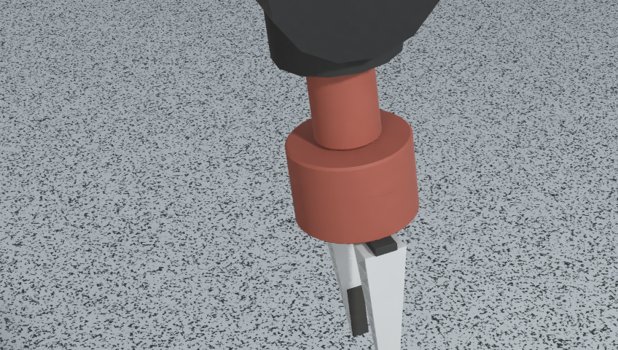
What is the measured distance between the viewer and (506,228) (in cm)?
255.1

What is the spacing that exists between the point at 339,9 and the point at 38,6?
3.243 m

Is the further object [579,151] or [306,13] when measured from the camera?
[579,151]

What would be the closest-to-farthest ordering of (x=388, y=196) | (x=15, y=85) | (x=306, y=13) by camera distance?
(x=306, y=13)
(x=388, y=196)
(x=15, y=85)

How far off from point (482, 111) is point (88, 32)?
1.248 metres

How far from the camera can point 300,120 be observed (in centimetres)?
301.7

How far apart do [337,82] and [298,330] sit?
5.103 feet

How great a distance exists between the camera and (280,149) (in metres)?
2.881

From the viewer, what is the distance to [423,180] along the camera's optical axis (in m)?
2.740

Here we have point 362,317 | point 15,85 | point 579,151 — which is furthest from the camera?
point 15,85

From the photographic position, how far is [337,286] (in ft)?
7.752

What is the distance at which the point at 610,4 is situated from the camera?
3.731 metres

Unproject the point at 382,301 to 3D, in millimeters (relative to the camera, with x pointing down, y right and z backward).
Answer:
(84, 49, -779)

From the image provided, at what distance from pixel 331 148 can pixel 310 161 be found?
16mm

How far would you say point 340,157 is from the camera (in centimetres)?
74.1

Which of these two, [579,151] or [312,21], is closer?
[312,21]

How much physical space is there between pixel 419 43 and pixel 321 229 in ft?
9.032

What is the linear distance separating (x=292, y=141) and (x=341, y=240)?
73 mm

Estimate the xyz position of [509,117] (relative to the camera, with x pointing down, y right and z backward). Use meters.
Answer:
(-0.149, 0.517, -3.028)

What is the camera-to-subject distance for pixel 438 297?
232.7 centimetres

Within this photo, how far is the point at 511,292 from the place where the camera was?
233.9 centimetres

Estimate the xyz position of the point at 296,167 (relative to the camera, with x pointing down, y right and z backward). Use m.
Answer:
(-0.005, -0.008, -0.747)
